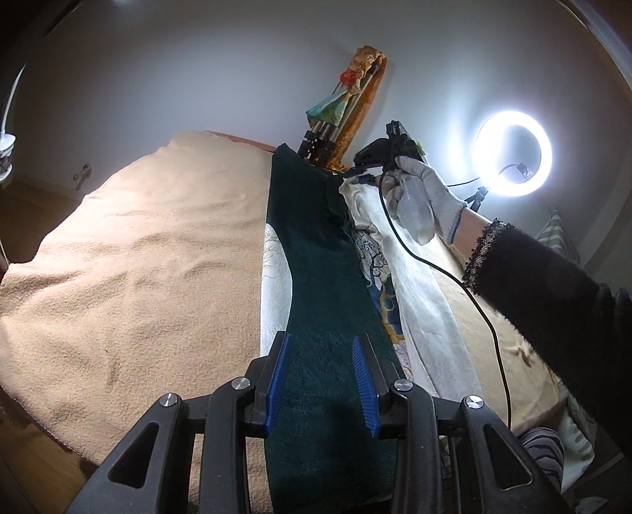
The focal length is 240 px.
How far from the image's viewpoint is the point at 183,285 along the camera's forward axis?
16.5 cm

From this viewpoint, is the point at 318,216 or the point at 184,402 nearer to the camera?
the point at 184,402

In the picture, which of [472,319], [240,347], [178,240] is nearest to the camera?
[240,347]

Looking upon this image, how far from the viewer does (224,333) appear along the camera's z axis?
0.156 m

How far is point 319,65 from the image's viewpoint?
0.404m

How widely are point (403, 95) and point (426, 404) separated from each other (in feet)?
2.088

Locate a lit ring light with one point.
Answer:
[513, 154]

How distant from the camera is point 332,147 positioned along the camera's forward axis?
0.503 metres

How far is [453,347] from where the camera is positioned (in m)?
0.246

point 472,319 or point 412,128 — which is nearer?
point 472,319

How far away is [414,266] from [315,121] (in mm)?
376

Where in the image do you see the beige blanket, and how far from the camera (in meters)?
(138,257), 0.160 meters

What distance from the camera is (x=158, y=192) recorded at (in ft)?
0.748

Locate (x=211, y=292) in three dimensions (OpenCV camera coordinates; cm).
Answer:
(-8.2, 1.6, 17.3)

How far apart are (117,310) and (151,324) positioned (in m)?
0.030

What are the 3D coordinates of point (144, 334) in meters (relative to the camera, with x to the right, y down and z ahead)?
(-0.113, 0.041, 0.125)

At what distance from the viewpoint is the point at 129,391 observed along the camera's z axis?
0.095 meters

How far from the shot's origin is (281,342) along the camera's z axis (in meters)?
0.106

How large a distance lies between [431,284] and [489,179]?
462 millimetres
